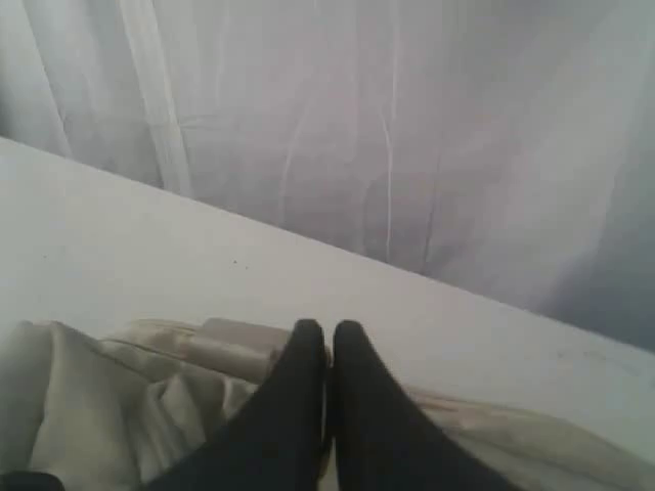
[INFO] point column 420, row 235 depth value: 22.2 inches
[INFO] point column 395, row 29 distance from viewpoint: 18.2 inches
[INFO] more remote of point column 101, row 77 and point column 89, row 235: point column 101, row 77
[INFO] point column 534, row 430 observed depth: 14.2 inches
